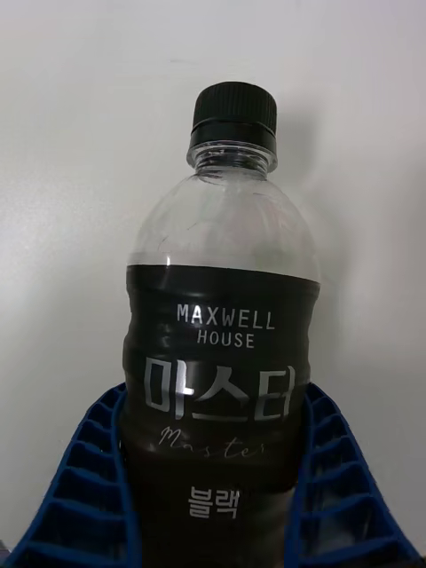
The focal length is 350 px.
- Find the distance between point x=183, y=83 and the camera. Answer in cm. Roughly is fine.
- Approximately 19 cm.
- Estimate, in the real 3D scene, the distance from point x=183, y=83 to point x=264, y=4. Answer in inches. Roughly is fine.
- Approximately 2 in.
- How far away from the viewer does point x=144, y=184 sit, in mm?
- Approximately 190 mm.
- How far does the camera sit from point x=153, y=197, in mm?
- Approximately 188 mm.
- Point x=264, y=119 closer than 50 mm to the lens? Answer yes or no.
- No.
